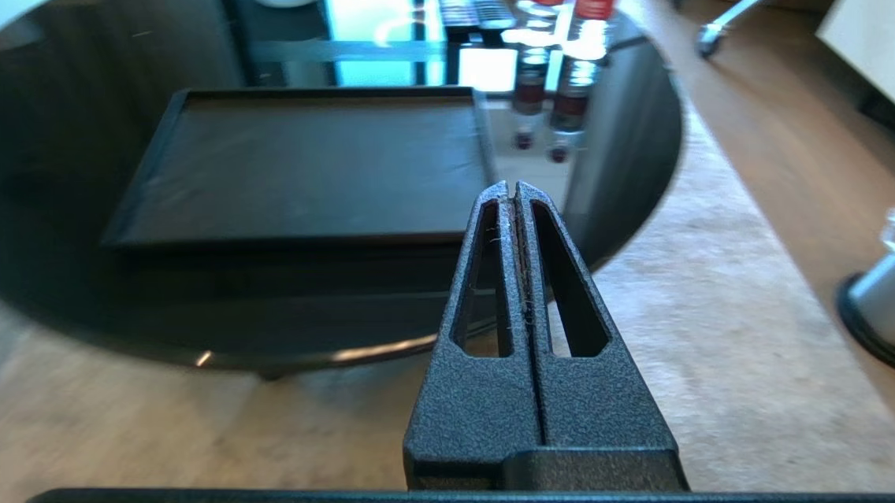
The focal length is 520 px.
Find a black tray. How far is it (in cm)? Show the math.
Location: (280, 167)
Opposite edges: (139, 169), (492, 165)
Size in pixels = √((492 - 139)² + (169 - 165)²) = 353 px
True size ≈ 32.9 cm
Depth = focal length × true size / size in pixels = 520 × 32.9 / 353 = 48.5 cm
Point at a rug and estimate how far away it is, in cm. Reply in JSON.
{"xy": [98, 417], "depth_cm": 75.6}
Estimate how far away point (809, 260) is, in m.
1.113
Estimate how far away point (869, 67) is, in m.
1.428
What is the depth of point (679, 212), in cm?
117.9
